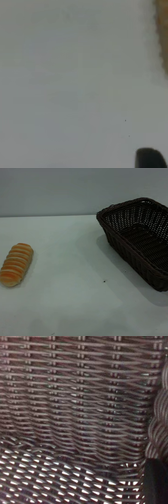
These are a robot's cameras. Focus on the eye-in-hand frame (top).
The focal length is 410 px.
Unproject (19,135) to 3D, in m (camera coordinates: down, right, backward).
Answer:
(0.056, -0.070, -0.456)

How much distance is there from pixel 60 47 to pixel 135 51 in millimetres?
87

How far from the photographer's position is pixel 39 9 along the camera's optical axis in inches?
19.59

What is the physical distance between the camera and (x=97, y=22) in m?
0.495

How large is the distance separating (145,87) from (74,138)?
0.099 m

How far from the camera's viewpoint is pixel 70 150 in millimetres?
452

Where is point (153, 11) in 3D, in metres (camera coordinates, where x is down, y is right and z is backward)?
(-0.087, 0.083, -0.499)

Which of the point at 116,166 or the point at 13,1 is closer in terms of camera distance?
the point at 116,166

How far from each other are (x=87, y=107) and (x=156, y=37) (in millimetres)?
118

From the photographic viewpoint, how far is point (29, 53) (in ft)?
1.583

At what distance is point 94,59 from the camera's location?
0.482 metres

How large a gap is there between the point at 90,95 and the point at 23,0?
14.3cm

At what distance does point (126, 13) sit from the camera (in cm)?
49.9

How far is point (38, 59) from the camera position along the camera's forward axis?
0.480 metres

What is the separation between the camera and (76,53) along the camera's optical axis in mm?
483

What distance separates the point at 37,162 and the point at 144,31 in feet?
0.643

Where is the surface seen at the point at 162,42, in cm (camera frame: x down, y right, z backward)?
(-4.9, 9.2, -48.5)

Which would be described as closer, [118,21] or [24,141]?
[24,141]

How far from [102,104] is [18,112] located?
9.4 centimetres

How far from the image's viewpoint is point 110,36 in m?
0.490
